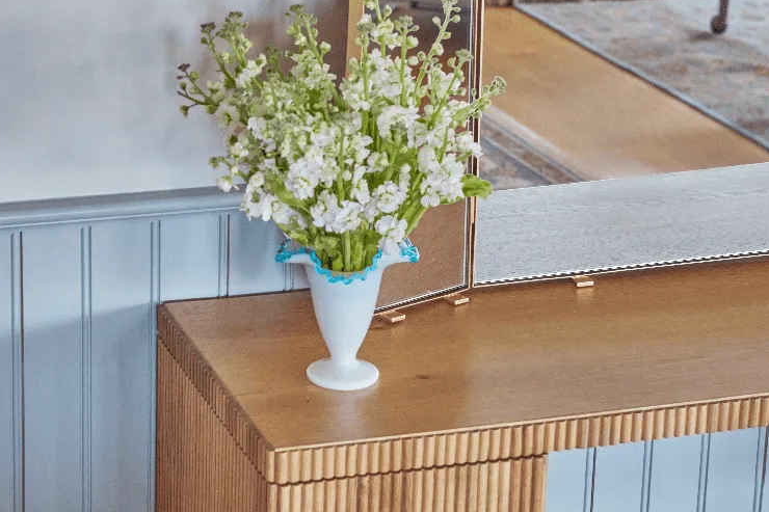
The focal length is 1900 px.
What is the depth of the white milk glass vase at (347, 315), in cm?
193.8
